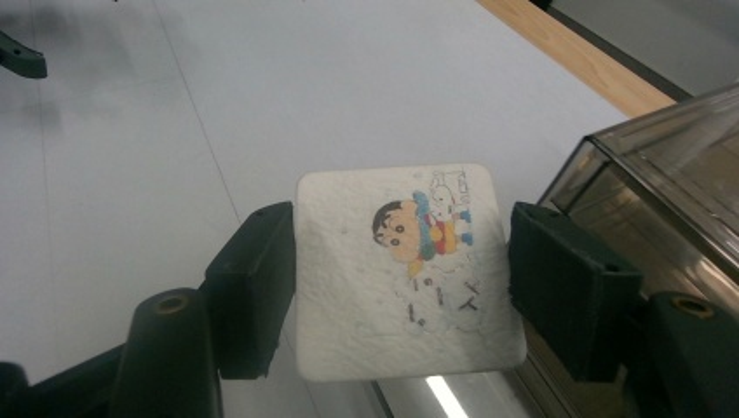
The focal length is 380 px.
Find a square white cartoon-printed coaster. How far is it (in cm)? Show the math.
Location: (405, 269)
Edges: (297, 278), (508, 266)
Size in the image = √((508 − 297)² + (278 − 266)²) = 211 px
Physical size ≈ 4.9 cm
Distance = focal length × physical size ÷ size in the image = 380 × 4.9 ÷ 211 = 8.8 cm
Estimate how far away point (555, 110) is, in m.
0.30
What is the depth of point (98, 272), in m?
0.19
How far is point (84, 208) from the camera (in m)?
0.21
